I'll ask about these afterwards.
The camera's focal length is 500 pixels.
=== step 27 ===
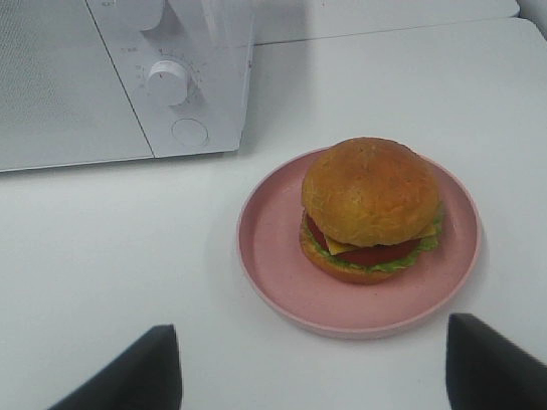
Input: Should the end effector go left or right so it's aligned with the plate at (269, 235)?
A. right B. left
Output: B.
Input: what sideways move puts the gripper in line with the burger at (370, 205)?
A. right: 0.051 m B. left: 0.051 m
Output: A.
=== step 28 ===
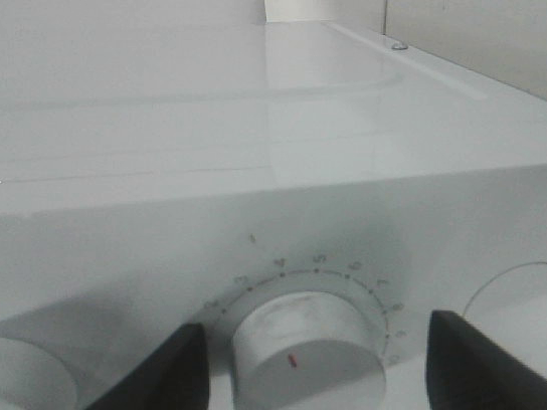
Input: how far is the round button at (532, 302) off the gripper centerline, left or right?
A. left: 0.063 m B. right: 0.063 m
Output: B.
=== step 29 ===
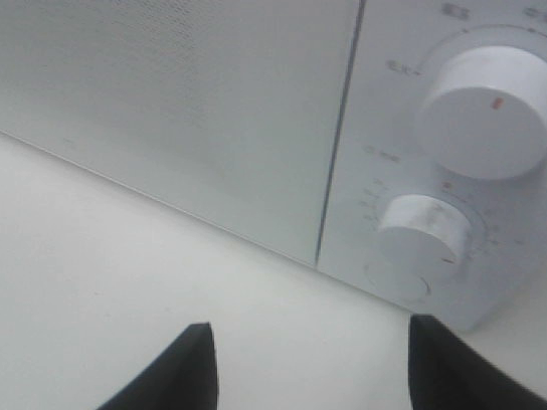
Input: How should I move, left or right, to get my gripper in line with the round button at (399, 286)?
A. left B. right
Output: B.
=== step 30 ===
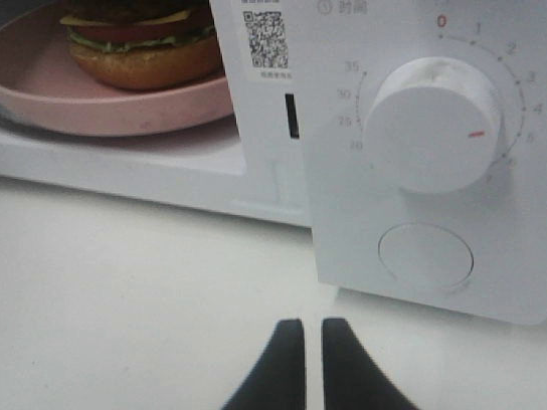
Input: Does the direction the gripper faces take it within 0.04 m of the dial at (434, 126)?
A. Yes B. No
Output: B.
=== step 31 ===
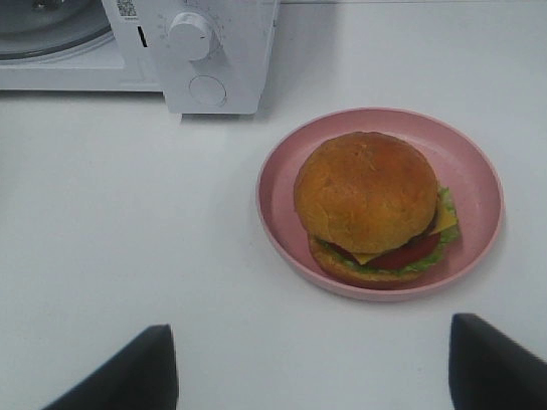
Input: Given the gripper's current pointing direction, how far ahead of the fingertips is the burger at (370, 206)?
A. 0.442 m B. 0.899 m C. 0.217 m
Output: C.
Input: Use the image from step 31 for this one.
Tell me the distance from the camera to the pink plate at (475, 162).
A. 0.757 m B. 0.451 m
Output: B.
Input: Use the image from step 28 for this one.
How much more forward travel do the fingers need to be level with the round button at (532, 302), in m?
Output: 0.020 m
